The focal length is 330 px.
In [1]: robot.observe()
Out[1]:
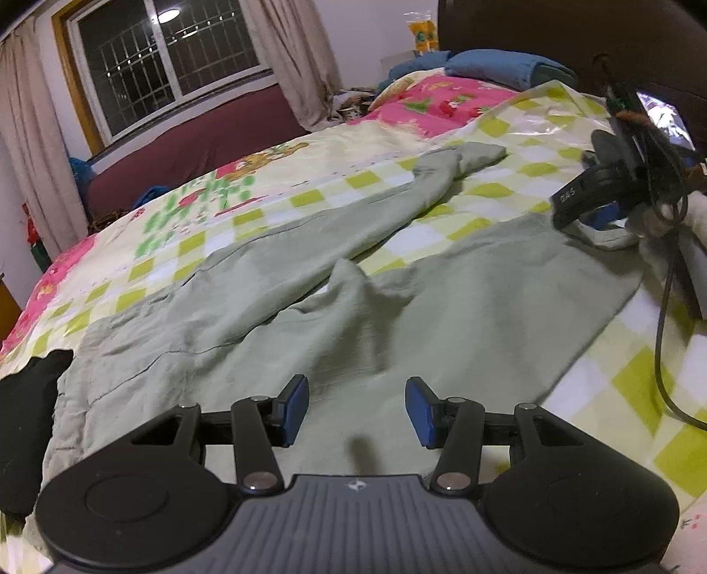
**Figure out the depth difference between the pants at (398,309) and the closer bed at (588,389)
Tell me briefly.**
by 0.091m

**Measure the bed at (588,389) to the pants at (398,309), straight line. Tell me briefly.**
Somewhere around 0.157m.

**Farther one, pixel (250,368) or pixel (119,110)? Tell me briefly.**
The more distant is pixel (119,110).

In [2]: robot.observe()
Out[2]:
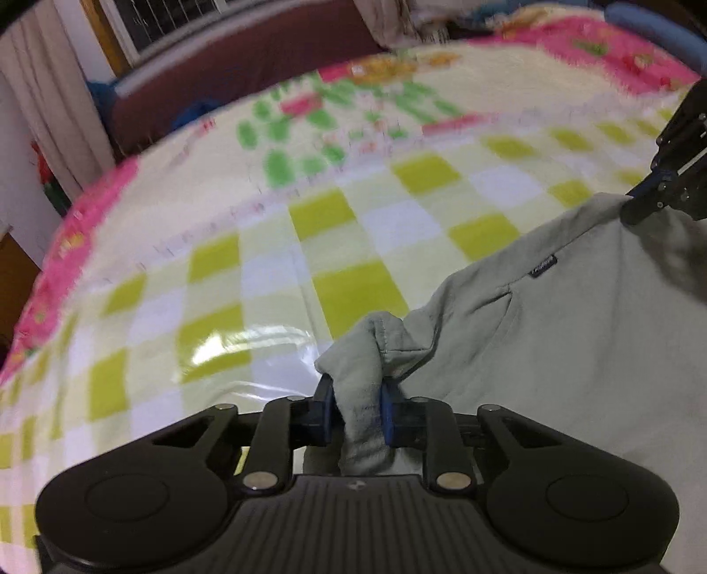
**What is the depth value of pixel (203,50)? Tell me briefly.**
1.242m.

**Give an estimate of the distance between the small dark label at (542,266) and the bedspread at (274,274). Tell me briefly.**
Roughly 0.193m.

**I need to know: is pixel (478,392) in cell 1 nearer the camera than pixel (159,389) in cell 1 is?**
Yes.

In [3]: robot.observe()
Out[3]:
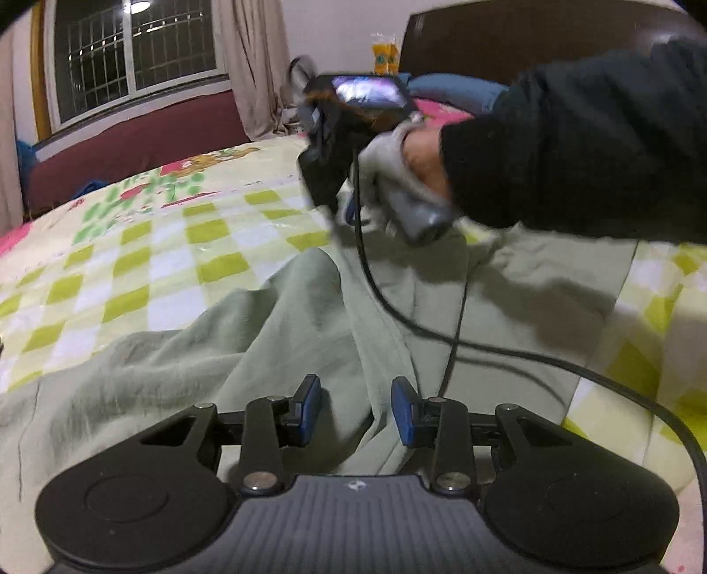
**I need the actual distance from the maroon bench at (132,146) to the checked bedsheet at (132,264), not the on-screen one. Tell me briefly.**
Approximately 1.830m.

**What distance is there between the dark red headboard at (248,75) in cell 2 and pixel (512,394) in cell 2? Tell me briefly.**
That's roughly 1.886m.

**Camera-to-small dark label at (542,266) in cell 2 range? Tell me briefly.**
Estimated at 0.176m.

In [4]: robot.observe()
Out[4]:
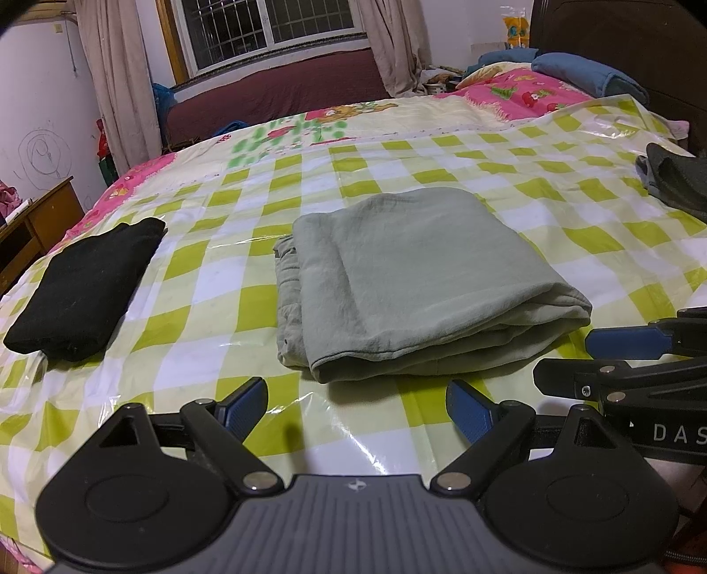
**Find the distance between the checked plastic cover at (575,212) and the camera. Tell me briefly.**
0.315m from the camera.

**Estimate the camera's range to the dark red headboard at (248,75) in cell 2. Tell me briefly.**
The depth is 1.374m.

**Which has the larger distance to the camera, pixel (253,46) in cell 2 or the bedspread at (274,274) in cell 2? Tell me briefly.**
Pixel (253,46) in cell 2, I'd say.

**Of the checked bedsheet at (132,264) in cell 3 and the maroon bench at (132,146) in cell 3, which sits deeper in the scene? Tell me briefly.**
Looks like the maroon bench.

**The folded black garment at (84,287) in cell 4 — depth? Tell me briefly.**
It's about 0.289m away.

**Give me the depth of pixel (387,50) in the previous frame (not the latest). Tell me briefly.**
1.337m.

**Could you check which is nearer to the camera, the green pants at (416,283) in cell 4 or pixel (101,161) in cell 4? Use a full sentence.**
The green pants at (416,283) in cell 4 is nearer the lens.

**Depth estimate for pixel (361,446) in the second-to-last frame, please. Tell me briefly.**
Estimated at 0.143m.

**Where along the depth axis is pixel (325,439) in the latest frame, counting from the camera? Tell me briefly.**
0.162m, roughly.

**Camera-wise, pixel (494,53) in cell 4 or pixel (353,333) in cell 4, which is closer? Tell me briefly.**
Going with pixel (353,333) in cell 4.

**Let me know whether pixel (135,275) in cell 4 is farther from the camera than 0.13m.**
Yes.

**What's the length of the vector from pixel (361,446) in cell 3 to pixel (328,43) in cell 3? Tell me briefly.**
approx 2.568m

